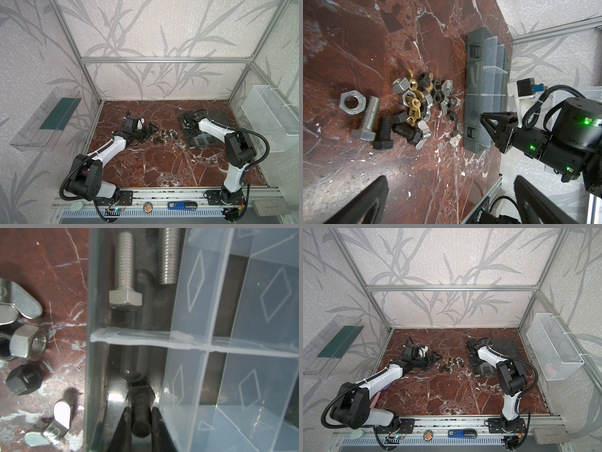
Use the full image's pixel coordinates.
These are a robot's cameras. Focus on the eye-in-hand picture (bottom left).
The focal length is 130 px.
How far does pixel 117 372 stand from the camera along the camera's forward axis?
123 millimetres

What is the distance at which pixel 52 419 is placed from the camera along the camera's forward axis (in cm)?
12.0

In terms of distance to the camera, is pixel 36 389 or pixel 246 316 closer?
pixel 36 389

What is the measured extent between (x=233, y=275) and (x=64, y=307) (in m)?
0.16

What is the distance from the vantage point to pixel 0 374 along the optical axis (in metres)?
0.10

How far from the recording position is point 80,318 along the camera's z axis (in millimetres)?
108

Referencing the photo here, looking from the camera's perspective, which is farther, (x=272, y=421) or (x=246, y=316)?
(x=246, y=316)

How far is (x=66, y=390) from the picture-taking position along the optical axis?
11.7cm

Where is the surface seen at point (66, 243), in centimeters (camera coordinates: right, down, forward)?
(-6.6, -7.2, 9.7)

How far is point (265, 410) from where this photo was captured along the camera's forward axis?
0.10 metres

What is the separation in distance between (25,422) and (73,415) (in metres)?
0.04

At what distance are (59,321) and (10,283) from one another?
39 millimetres

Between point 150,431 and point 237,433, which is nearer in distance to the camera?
point 150,431

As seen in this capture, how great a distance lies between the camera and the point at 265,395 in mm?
102

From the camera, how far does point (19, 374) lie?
91 millimetres

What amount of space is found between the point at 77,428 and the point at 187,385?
12.2 centimetres

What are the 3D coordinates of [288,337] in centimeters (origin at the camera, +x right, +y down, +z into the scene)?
(9.2, -0.2, 9.0)
